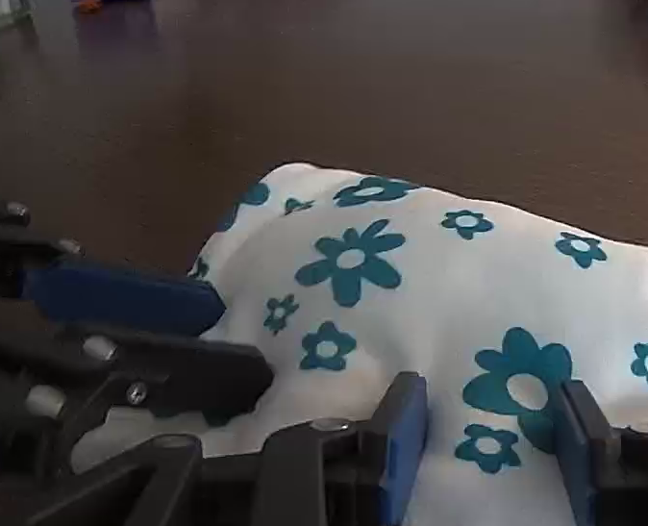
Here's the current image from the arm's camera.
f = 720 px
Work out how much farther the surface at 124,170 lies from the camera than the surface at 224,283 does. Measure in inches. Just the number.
7.2
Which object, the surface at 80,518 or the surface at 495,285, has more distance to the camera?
surface at 495,285
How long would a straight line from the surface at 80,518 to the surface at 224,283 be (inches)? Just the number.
5.8
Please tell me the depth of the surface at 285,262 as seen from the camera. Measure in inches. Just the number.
8.6
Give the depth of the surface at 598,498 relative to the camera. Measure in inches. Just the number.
3.7
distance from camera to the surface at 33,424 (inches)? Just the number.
5.0
